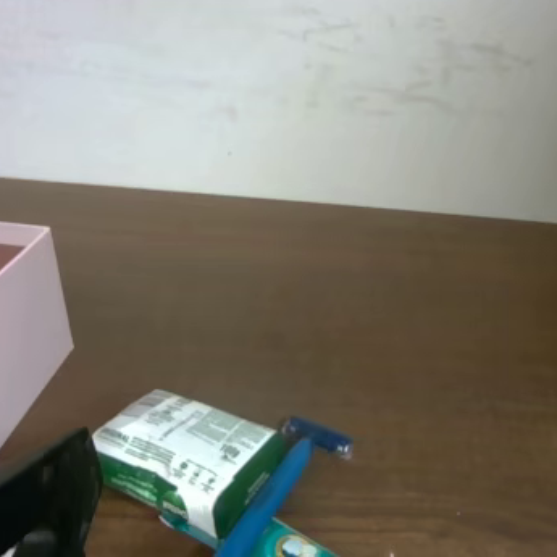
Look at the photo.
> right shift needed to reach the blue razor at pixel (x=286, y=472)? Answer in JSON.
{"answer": false}
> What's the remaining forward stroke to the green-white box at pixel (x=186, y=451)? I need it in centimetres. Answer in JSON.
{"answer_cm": 11.9}
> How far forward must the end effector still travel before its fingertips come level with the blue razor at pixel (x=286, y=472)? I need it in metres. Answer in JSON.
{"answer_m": 0.122}
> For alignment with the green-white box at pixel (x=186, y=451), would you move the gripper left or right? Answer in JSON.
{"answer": "left"}
